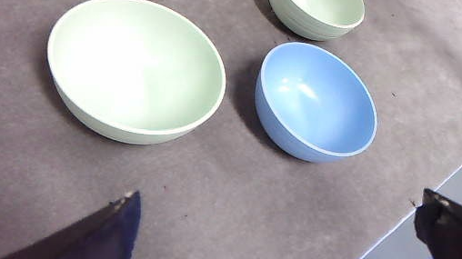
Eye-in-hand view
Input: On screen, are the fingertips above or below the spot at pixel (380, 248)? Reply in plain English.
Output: The fingertips appear above the spot at pixel (380, 248) in the image.
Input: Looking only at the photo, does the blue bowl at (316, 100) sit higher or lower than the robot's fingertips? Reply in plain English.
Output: In the photo, the blue bowl at (316, 100) appears higher than the robot's fingertips.
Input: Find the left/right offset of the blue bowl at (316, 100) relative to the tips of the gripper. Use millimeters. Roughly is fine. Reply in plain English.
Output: The lateral move that lines the hand up with the blue bowl is 41 mm to the right.
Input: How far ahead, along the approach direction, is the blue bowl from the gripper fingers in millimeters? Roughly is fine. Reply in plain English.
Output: To be level with the blue bowl, the gripper must still advance 337 mm.
